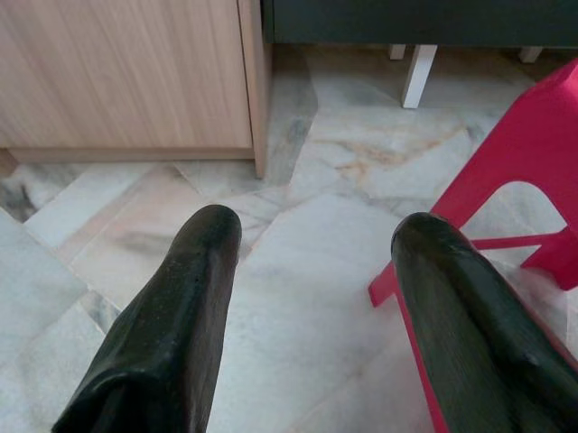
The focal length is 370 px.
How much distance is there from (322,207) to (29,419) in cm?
58.9

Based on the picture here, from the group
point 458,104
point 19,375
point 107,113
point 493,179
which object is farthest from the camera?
point 458,104

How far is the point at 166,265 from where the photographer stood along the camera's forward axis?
0.072 m

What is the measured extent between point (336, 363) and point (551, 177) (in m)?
0.415

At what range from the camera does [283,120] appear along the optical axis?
0.921m

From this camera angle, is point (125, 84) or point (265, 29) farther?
point (265, 29)

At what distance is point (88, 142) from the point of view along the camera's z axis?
72.1 centimetres

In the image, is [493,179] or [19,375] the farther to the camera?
[19,375]

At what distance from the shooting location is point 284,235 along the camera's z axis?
0.710m

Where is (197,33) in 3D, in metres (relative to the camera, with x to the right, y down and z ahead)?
(-0.151, -0.280, 0.544)

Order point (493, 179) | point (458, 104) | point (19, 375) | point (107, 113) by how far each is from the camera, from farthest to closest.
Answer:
point (458, 104) → point (107, 113) → point (19, 375) → point (493, 179)

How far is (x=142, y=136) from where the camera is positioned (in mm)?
709

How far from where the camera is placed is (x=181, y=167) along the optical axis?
2.685 feet

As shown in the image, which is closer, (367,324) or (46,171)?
(367,324)

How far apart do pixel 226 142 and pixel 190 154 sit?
0.331 feet

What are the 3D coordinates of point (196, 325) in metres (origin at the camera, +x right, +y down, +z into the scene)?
(-0.017, 0.018, 0.061)

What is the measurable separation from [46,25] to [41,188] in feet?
1.229

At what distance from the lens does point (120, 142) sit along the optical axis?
2.364ft

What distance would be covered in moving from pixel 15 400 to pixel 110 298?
18.5cm

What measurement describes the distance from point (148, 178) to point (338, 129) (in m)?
0.463

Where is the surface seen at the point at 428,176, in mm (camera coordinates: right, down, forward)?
(295, -94, 815)

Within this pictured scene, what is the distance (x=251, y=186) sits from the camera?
2.579 feet

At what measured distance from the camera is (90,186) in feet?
2.565
